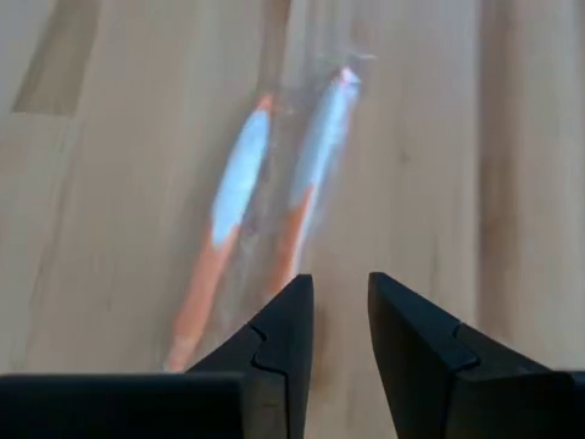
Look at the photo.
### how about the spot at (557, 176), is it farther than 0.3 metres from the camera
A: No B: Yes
A

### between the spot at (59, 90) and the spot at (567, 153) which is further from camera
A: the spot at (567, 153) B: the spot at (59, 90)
B

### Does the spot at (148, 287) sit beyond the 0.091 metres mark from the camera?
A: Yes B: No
A

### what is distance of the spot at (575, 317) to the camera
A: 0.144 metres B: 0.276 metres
A

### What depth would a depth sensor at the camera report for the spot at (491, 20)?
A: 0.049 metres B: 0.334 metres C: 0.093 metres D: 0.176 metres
D

